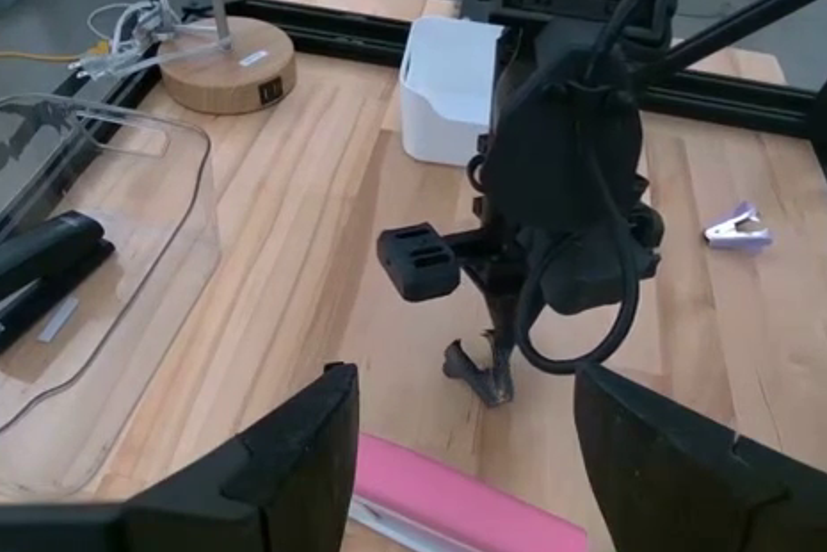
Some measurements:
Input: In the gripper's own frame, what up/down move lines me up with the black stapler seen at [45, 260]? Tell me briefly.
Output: It's 6.2 centimetres down.
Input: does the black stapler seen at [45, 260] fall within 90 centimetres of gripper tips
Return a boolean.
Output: true
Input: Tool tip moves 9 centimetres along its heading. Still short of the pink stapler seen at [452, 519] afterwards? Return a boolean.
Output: true
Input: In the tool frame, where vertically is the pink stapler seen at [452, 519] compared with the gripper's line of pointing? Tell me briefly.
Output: Target offset 15.3 centimetres down.
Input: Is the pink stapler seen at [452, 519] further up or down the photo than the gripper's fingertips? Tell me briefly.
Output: In the photo, the pink stapler seen at [452, 519] appears further down.
